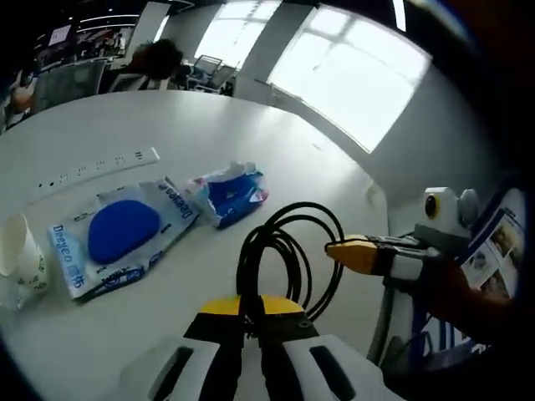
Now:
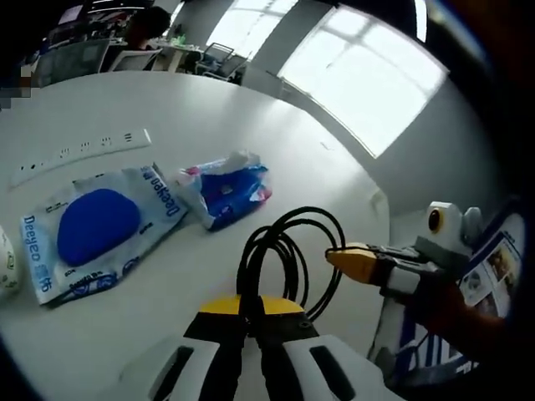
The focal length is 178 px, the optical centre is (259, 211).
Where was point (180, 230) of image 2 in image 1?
[194, 228]
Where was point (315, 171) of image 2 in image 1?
[308, 171]
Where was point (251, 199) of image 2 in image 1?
[250, 200]
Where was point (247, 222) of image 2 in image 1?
[249, 220]
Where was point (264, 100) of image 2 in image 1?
[256, 109]
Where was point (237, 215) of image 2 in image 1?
[240, 215]
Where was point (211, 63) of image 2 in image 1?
[201, 76]
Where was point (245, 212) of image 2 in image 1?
[247, 212]
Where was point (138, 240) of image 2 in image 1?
[160, 238]
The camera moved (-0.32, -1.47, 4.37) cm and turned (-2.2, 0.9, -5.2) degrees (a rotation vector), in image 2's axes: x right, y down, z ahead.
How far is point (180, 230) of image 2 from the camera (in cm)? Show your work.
Match in image 1: (194, 228)
Lens distortion: too large to triangulate
Depth by eye ≈ 19.4 cm
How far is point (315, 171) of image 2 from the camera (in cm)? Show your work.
Match in image 1: (308, 171)
Lens distortion: small
Corrected for the turn = (308, 171) rotated by (2.2, -0.9, 5.2) degrees = (309, 168)
Shift in x = 309 − 315 = -6 px, too small to triangulate
Depth by eye ≈ 45.9 cm
